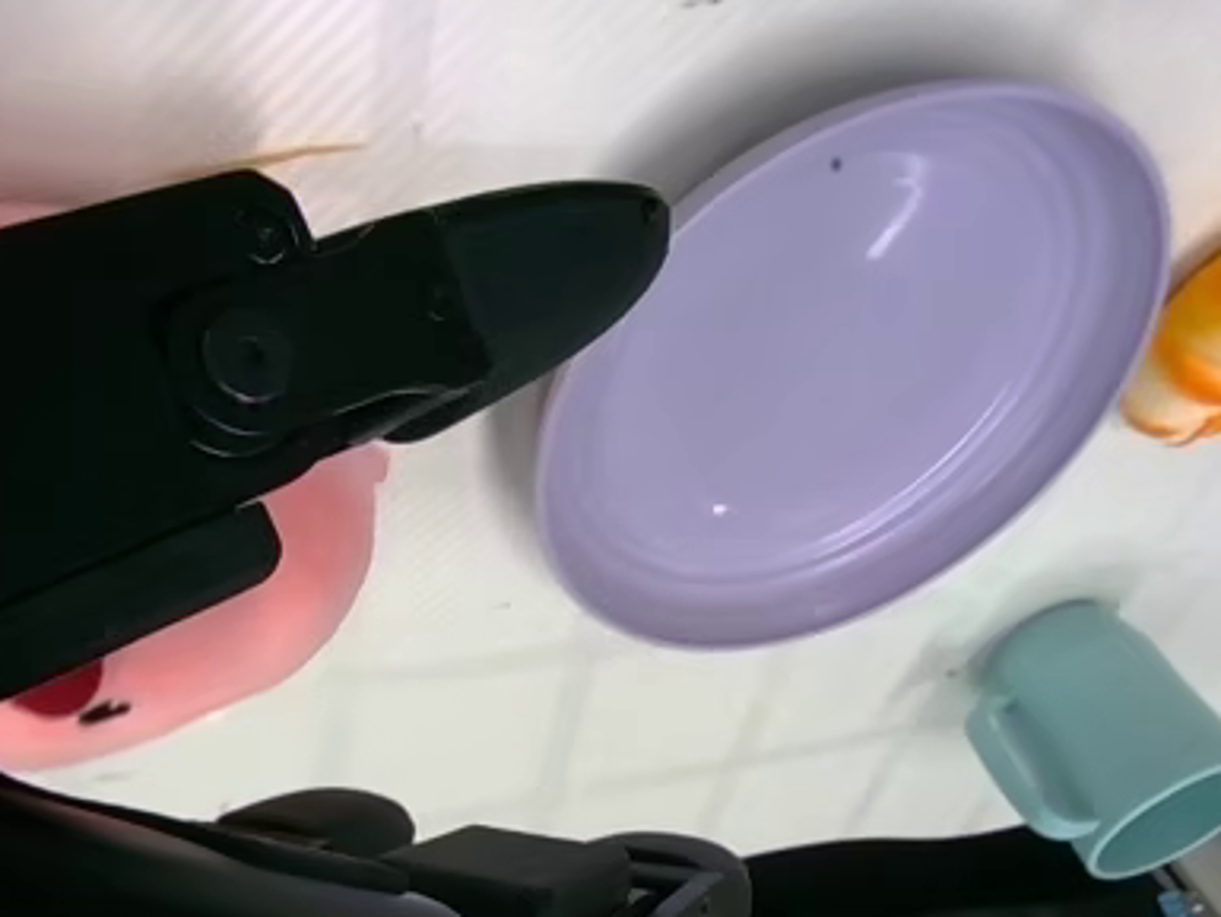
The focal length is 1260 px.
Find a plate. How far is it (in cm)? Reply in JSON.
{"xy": [895, 318], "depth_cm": 37.1}
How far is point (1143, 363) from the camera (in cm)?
41.1
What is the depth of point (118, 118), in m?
0.259
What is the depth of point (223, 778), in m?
0.429
